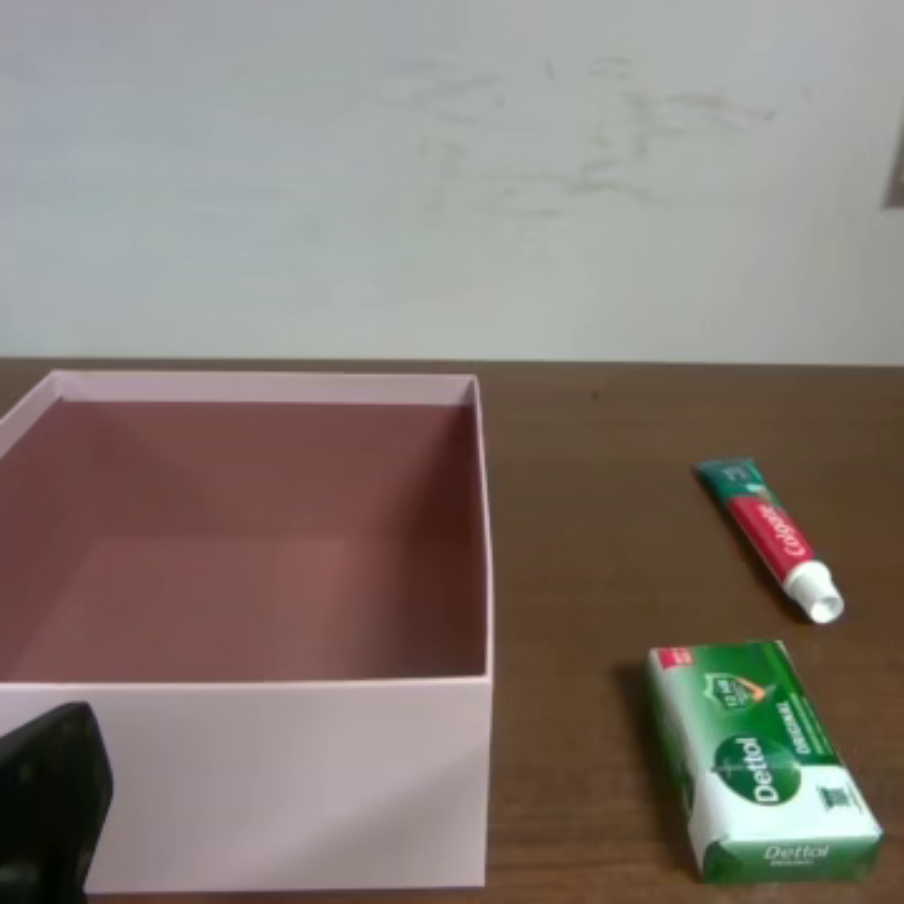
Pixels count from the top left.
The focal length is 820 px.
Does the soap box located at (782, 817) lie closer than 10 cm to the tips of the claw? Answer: No.
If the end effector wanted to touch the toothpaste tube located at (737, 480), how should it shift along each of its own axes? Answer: Right 13.3 cm / down 13.6 cm / forward 34.0 cm.
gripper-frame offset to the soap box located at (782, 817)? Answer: Right 8.8 cm / down 13.8 cm / forward 11.1 cm.
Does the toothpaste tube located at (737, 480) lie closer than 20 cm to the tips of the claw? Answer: No.
